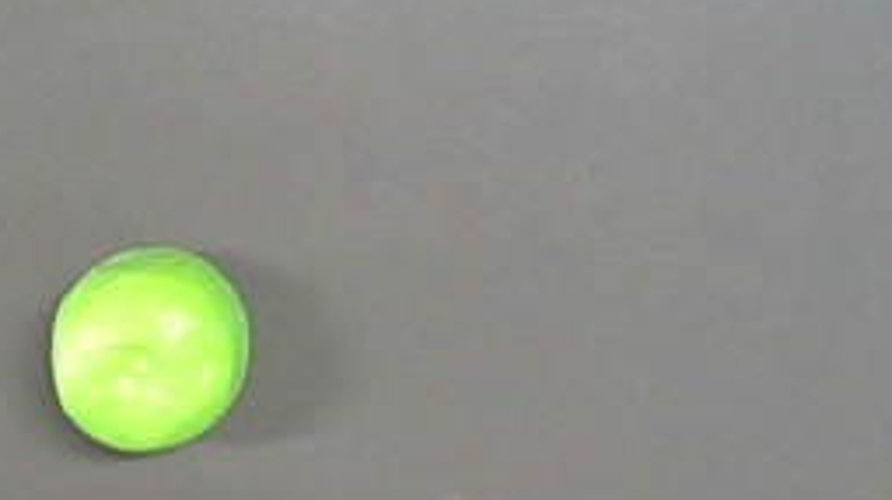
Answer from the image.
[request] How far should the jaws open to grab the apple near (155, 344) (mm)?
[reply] 74 mm
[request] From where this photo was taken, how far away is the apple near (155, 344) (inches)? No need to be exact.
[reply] 19 in
